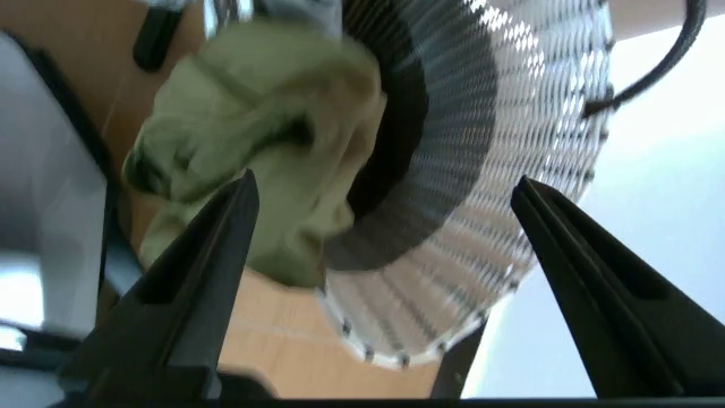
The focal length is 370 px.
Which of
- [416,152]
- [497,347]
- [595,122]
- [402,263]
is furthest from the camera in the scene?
[497,347]

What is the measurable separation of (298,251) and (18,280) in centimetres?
33.7

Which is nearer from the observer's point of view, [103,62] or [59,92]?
[59,92]

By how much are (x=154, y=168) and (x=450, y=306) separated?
0.938 feet

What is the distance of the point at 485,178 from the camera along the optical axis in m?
0.456

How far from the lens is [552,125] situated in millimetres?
384

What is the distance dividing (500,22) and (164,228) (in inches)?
16.22

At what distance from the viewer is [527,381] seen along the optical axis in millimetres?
718

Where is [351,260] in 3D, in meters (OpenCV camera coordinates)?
(-0.011, 0.072, 0.490)

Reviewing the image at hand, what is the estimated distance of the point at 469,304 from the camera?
1.154 feet

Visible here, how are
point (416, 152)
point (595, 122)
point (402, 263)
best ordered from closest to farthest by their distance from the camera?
point (595, 122), point (402, 263), point (416, 152)

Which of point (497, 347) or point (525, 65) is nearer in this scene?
point (525, 65)

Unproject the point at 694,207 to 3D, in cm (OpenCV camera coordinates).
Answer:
(52.8, 0.3, 57.1)

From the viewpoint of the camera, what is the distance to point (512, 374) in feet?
2.442

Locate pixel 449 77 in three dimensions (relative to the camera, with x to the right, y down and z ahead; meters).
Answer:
(0.131, -0.188, 0.538)

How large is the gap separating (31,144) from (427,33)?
0.504 metres

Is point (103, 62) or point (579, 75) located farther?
point (103, 62)

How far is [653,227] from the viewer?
609mm

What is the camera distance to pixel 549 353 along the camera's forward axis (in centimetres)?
68.9

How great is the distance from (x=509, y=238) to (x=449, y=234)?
8.7 centimetres

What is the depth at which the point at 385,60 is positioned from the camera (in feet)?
2.112

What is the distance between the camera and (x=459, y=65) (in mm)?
510

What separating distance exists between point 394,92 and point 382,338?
0.453 metres
